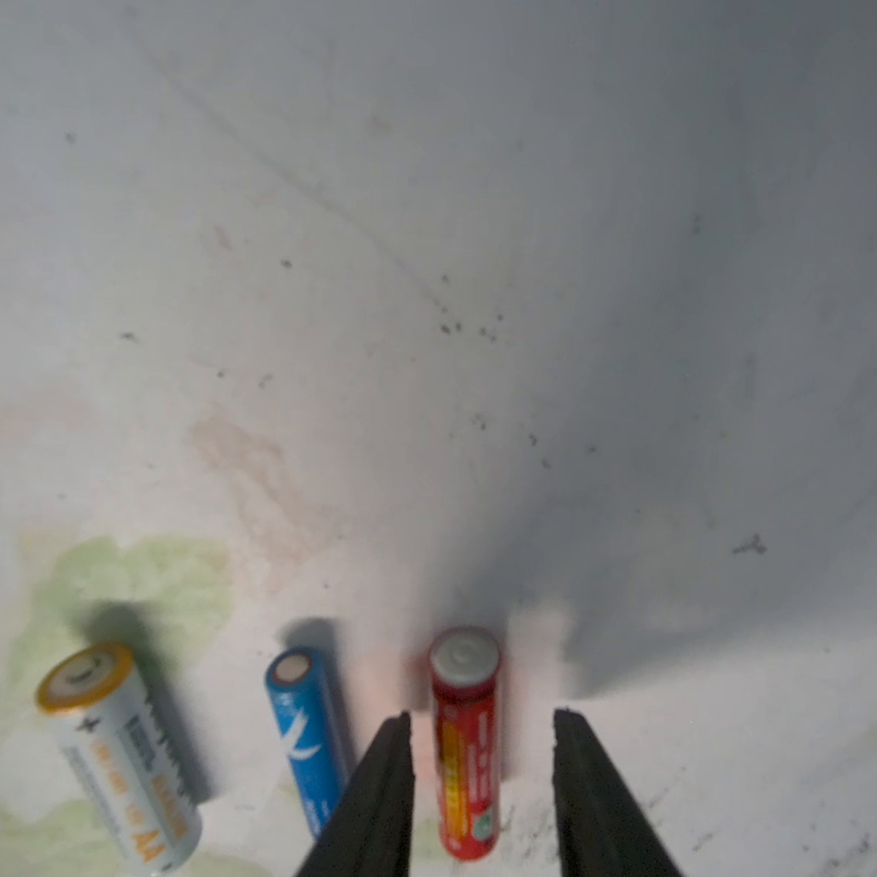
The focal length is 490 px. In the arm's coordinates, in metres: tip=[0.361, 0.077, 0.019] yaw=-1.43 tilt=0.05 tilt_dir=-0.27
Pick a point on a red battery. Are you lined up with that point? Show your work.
Red battery: pixel (465, 744)
Spot straight below the gripper: (470, 731)
Gap right in the picture ≈ -0.001 m
Gap up in the picture ≈ 0.002 m
Picture right, in the arm's axes = (cos(yaw), sin(yaw)) = (cos(-1.43), sin(-1.43)) = (0.140, -0.990)
Picture up, in the arm's axes = (-sin(yaw), cos(yaw)) = (0.990, 0.140)
Move = gap right × picture right + gap up × picture up = -0.001 × (0.140, -0.990) + 0.002 × (0.990, 0.140) = (0.002, 0.001) m
New position = tip + move = (0.361, 0.077) + (0.002, 0.001) = (0.363, 0.078) m
Distance to move = √(0.002² + 0.001²) = 0.002 m
Lined up (within 0.02 m)? 0.002 < 0.02, so yes
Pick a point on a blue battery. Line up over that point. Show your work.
Blue battery: pixel (304, 729)
Spot straight below the gripper: (470, 731)
Gap right in the picture ≈ -0.031 m
Gap up in the picture ≈ 0.003 m
Picture right, in the arm's axes = (cos(yaw), sin(yaw)) = (cos(-1.43), sin(-1.43)) = (0.140, -0.990)
Picture up, in the arm's axes = (-sin(yaw), cos(yaw)) = (0.990, 0.140)
Move = gap right × picture right + gap up × picture up = -0.031 × (0.140, -0.990) + 0.003 × (0.990, 0.140) = (-0.001, 0.031) m
New position = tip + move = (0.361, 0.077) + (-0.001, 0.031) = (0.360, 0.108) m
Distance to move = √((-0.001)² + 0.031²) = 0.031 m
Lined up before the move (within 0.02 m)? 0.031 ≥ 0.02, so no
